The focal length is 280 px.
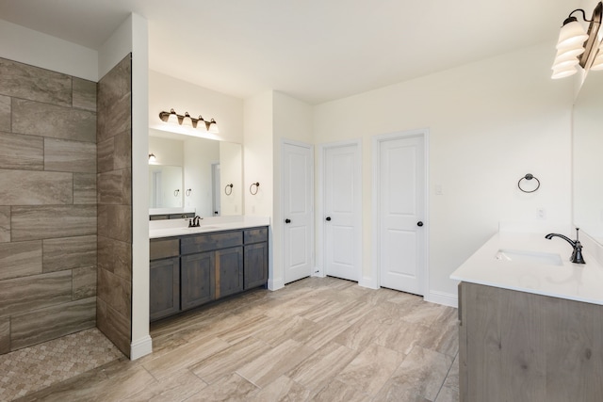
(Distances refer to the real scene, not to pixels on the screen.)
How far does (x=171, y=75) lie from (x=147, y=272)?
223 cm

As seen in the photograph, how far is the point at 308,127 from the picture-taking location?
432cm

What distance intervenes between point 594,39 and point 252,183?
133 inches

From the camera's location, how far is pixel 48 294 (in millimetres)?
2453

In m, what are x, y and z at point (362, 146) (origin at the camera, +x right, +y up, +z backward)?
(0.83, 0.74, -3.86)

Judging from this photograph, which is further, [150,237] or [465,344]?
[150,237]

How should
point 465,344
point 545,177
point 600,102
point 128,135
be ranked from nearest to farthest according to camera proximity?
1. point 465,344
2. point 600,102
3. point 128,135
4. point 545,177

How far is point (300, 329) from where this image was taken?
2641 millimetres

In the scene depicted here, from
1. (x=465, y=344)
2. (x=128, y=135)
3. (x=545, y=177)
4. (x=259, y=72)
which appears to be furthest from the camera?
(x=259, y=72)

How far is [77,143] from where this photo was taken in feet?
8.56

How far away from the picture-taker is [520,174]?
108 inches

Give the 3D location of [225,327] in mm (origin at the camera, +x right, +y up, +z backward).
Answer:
(-723, -1204, -2703)

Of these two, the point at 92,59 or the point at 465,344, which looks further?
the point at 92,59

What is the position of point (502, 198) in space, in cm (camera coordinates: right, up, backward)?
(201, 3, -283)

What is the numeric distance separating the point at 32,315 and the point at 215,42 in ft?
9.28

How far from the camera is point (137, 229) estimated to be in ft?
7.18

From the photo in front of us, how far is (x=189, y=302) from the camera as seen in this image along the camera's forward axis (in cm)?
289

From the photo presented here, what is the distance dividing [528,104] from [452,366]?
8.04ft

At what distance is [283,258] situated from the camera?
3889 mm

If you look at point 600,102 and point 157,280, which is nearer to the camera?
point 600,102

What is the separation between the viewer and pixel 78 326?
8.61 ft

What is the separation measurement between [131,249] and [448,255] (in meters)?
3.12

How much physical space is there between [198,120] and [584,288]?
3584 mm
